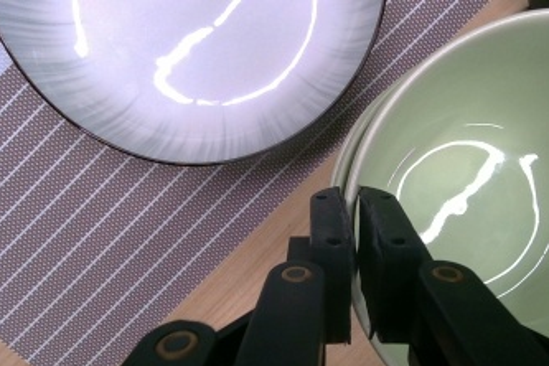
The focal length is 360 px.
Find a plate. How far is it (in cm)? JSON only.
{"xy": [195, 79], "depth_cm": 18.7}
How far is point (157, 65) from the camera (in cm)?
18.5
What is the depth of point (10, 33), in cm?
15.8
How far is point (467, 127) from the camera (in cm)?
16.5
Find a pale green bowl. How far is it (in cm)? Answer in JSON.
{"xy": [510, 142], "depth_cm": 16.7}
